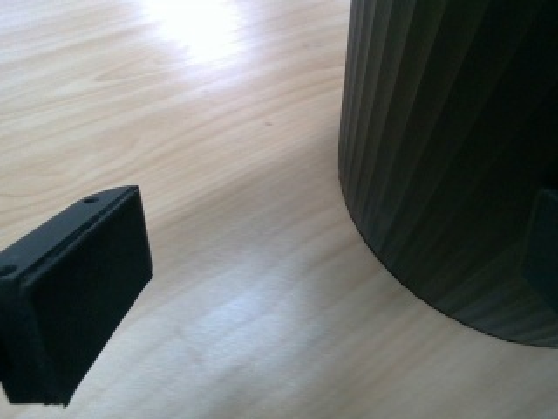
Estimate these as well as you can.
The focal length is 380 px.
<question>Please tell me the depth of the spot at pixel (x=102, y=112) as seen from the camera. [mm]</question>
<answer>241 mm</answer>
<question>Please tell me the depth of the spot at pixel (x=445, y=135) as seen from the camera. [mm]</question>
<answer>95 mm</answer>
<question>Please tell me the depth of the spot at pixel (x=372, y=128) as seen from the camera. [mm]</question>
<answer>133 mm</answer>
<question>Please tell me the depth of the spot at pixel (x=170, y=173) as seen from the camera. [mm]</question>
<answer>216 mm</answer>
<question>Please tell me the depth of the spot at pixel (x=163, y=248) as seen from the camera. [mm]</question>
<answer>193 mm</answer>
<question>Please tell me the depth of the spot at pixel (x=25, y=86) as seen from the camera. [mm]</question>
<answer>253 mm</answer>
